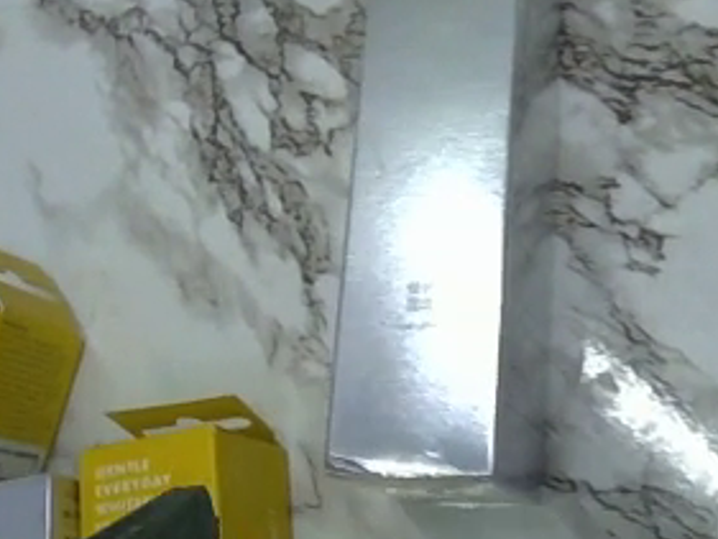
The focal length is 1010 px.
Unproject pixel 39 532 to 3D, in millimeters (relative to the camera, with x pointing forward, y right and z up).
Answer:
(234, -72, -60)

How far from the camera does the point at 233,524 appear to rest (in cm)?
23.2

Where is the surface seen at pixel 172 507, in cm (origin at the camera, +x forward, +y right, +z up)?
(13.6, -2.5, -3.2)

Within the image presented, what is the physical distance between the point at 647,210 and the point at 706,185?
0.016 meters

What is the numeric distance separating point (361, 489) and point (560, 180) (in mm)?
95

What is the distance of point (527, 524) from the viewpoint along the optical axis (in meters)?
0.233

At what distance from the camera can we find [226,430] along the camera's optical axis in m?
0.259

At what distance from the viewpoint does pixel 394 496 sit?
0.249 meters

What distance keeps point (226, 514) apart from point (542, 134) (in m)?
0.118

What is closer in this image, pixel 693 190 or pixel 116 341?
pixel 693 190

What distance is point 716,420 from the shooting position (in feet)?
0.732

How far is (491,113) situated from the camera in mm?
222

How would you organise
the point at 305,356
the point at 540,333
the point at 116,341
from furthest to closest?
the point at 116,341, the point at 305,356, the point at 540,333

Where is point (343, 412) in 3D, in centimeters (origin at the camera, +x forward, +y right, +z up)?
(21.4, -0.3, -3.1)

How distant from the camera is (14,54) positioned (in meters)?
0.349

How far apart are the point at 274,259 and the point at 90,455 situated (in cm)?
7.4

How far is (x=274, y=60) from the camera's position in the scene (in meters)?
0.307

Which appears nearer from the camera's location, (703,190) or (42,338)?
(703,190)

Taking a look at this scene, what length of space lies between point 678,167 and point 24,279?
18.0 cm

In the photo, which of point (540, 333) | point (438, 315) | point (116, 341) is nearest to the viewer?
point (438, 315)

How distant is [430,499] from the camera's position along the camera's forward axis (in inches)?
9.60

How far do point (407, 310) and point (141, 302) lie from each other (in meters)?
0.110

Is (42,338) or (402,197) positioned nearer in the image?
(402,197)
